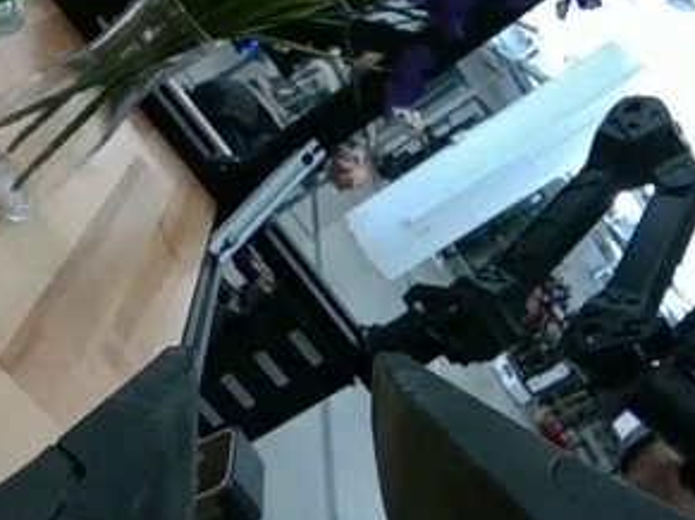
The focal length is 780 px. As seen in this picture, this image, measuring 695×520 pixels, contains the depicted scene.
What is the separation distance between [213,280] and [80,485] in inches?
21.63

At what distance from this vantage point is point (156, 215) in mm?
581

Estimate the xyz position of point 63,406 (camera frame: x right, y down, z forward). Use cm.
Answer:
(-13.0, 6.8, 33.9)

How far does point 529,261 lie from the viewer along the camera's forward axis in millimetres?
803

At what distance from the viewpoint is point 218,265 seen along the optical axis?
0.63 metres

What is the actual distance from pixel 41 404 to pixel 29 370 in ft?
0.06

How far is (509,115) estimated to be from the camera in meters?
4.53

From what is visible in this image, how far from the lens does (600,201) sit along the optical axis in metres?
0.80

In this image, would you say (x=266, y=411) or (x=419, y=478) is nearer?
(x=419, y=478)

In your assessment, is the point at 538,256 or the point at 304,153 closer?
the point at 304,153

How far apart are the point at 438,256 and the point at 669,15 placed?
2041 millimetres

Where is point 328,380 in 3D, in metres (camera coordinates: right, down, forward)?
(-0.022, 0.125, 0.808)

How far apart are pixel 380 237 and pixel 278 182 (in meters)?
3.99

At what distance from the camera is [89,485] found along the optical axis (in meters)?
0.06

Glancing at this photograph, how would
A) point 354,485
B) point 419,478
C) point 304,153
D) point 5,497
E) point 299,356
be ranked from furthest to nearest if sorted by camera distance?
point 354,485, point 299,356, point 304,153, point 419,478, point 5,497

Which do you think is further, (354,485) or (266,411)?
(354,485)

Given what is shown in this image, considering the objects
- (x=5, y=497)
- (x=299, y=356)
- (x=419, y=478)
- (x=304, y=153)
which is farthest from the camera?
(x=299, y=356)

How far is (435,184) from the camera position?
15.115 feet

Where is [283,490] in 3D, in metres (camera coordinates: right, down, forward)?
(-0.221, 0.770, 2.583)

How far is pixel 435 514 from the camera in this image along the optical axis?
0.09 metres

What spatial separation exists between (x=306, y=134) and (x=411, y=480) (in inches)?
25.37

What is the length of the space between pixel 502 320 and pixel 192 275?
334 mm

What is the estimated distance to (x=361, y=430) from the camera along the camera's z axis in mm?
3672
